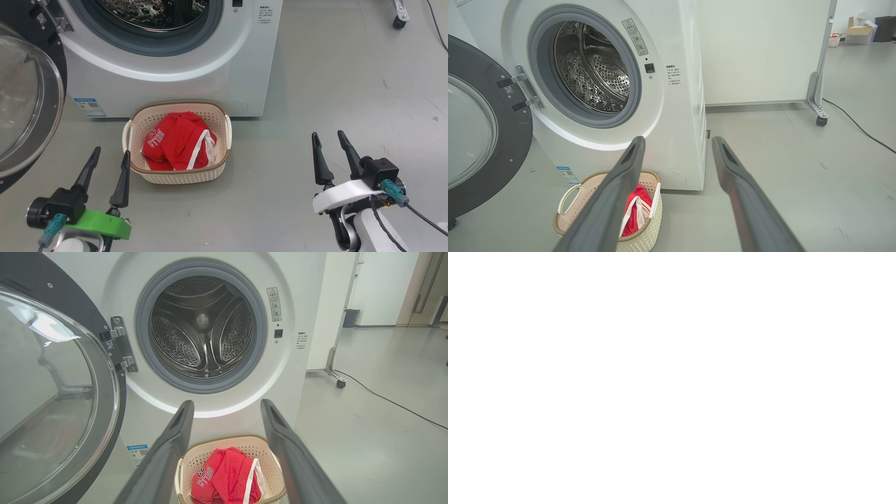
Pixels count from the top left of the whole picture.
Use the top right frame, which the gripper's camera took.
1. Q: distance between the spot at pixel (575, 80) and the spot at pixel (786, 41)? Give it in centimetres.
99.1 cm
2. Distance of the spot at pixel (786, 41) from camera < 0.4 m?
no
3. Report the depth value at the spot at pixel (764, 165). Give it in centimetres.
69.7 cm
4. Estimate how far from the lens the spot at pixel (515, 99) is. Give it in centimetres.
47.3 cm
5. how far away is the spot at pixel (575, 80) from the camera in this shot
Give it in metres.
0.732 m
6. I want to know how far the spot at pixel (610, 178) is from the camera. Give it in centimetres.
7.8 cm
